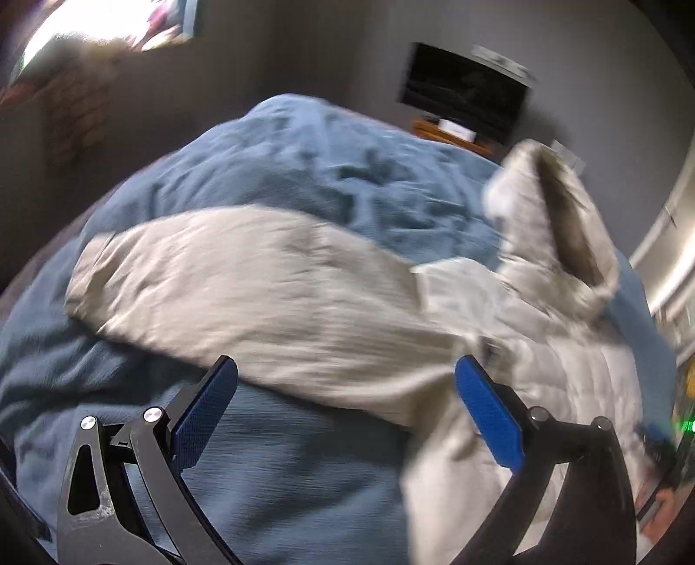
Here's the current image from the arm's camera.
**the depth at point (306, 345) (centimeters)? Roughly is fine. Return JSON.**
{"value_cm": 19}

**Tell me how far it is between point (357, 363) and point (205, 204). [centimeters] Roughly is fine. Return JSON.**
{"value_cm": 27}

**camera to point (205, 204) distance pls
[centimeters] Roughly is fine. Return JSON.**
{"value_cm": 30}

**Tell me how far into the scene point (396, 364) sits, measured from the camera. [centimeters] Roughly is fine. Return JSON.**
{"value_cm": 22}

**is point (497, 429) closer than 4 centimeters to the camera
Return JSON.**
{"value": false}

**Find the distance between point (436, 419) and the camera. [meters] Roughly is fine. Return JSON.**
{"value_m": 0.21}

